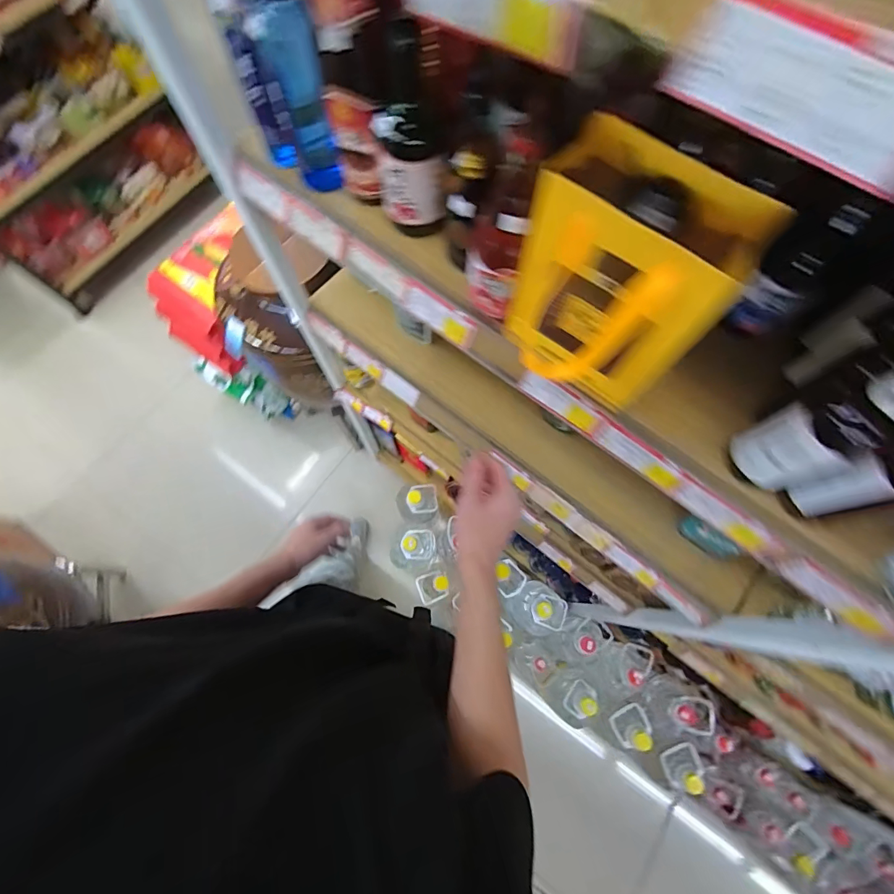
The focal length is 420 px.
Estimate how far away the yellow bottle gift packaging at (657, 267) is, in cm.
33.7
